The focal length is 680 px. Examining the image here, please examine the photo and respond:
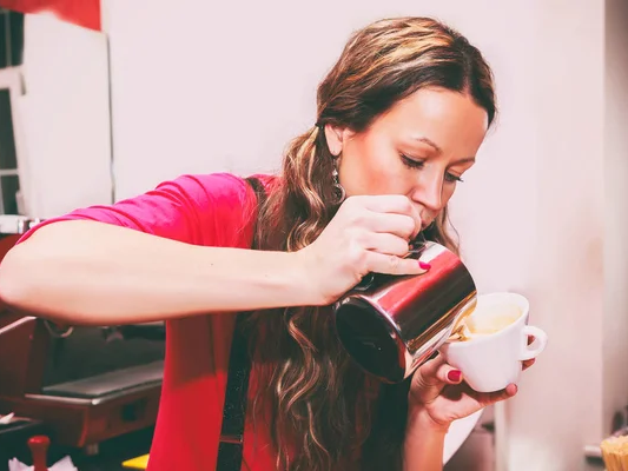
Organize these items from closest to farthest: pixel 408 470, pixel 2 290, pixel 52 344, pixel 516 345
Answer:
pixel 2 290
pixel 516 345
pixel 408 470
pixel 52 344

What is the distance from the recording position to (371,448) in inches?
42.7

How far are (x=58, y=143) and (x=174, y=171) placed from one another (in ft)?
1.33

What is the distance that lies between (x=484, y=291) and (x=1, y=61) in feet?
5.16

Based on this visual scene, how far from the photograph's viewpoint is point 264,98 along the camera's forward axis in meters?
1.90

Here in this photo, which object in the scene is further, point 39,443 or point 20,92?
point 20,92

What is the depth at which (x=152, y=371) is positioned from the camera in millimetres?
1976

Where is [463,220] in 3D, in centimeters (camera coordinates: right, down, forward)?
(36, -4, 165)

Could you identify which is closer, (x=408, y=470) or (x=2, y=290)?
(x=2, y=290)

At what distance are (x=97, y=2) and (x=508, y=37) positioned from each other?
4.40ft

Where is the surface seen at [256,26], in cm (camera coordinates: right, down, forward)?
(-16, -59, 191)

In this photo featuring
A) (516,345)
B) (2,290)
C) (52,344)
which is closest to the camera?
(2,290)

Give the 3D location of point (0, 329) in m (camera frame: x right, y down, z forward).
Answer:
(-0.82, 0.24, 1.78)

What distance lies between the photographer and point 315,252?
2.32 feet

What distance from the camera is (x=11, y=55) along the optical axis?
2.09 m

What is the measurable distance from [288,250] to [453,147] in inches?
10.7

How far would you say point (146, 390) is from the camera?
1849mm

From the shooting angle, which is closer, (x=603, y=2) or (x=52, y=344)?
(x=603, y=2)

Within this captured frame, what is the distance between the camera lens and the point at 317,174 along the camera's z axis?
39.8 inches

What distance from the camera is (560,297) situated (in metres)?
1.60

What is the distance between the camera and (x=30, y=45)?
2099mm

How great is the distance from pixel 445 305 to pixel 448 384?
0.30 meters

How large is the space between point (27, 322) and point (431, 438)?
3.81 ft
